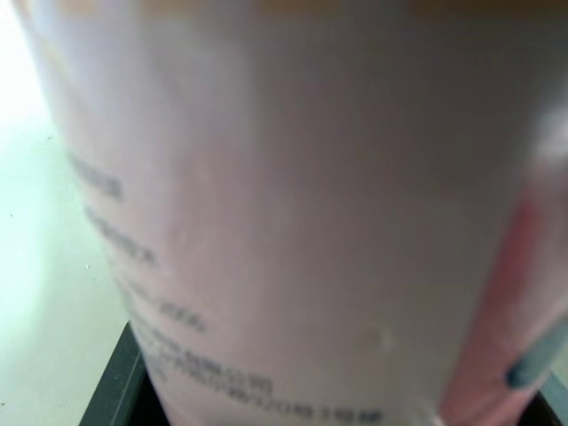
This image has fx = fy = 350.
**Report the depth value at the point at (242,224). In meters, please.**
0.078

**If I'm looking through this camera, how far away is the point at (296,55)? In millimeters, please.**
75

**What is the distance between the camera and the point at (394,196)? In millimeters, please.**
77

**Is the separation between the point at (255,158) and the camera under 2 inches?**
No.

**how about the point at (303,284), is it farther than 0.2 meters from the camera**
No.

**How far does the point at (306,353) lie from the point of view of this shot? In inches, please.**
2.7

